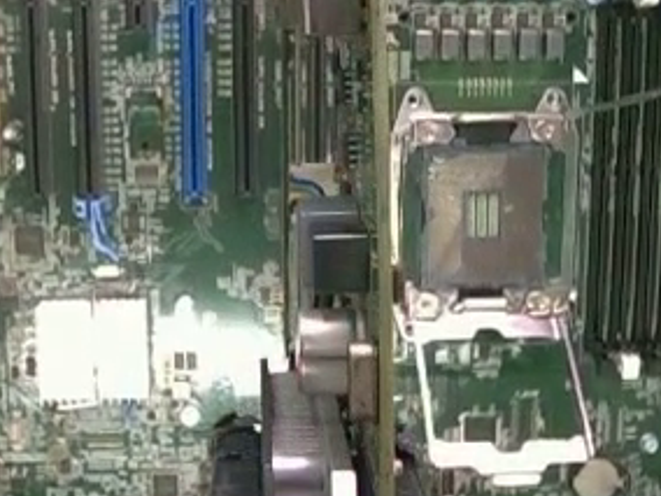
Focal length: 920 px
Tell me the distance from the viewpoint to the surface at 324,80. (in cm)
35.5
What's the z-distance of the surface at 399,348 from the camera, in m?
0.382
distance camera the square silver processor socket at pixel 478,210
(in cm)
37.4
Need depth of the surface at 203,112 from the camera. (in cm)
35.6
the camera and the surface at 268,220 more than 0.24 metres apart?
Yes.
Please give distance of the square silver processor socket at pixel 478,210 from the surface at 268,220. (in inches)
3.3
